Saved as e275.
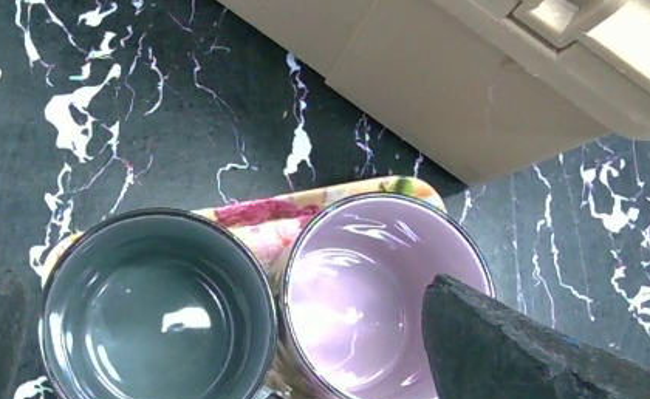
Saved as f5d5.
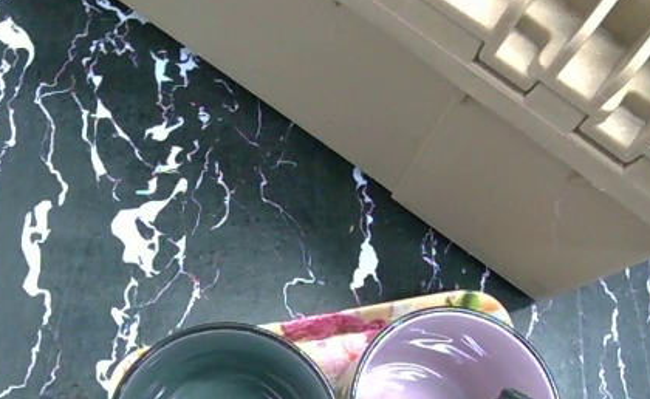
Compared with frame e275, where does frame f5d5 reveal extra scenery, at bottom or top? top
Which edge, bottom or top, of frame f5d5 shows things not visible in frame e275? top
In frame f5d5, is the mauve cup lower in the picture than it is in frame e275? yes
